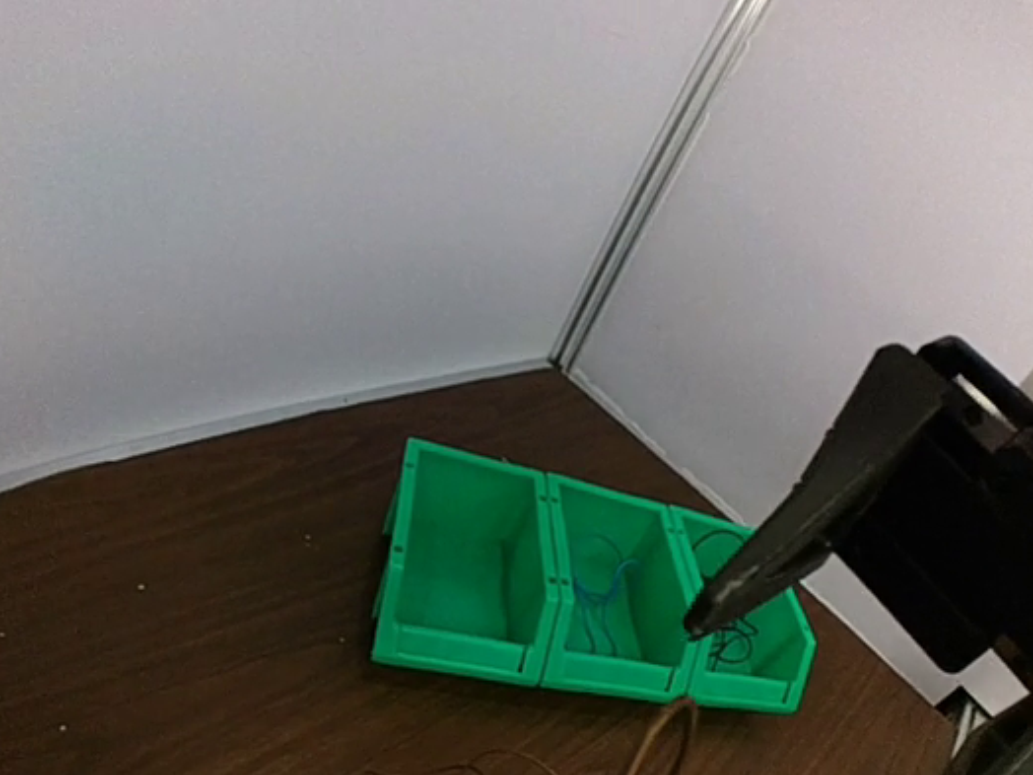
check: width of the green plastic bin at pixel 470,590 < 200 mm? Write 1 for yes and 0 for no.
1

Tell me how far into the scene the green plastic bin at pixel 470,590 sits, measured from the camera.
531 mm

